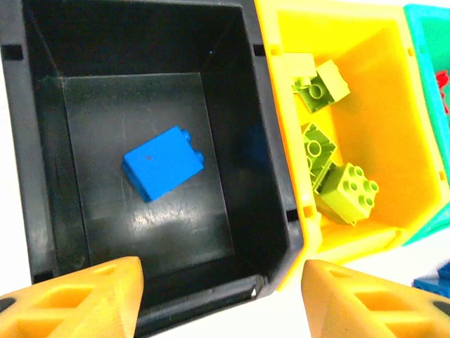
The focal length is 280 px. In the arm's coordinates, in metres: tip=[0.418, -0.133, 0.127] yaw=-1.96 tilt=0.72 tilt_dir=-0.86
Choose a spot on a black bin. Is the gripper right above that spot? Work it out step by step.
Black bin: at (28, 141)
Where the gripper would land: (164, 245)
Error right in the picture: about -0.069 m
Error up in the picture: about 0.046 m
Picture right, in the arm's axes = (cos(yaw), sin(yaw)) = (cos(-1.96), sin(-1.96)) = (-0.379, -0.925)
Picture up, in the arm's axes = (-sin(yaw), cos(yaw)) = (0.925, -0.379)
Move = error right * picture right + error up * picture up = -0.069 * (-0.379, -0.925) + 0.046 * (0.925, -0.379) = (0.069, 0.046) m
New position = tip + move = (0.418, -0.133) + (0.069, 0.046) = (0.487, -0.087) m
Distance to move = sqrt(0.069^2 + 0.046^2) = 0.083 m
Lined up (within 0.02 m)? 0.083 >= 0.02, so no
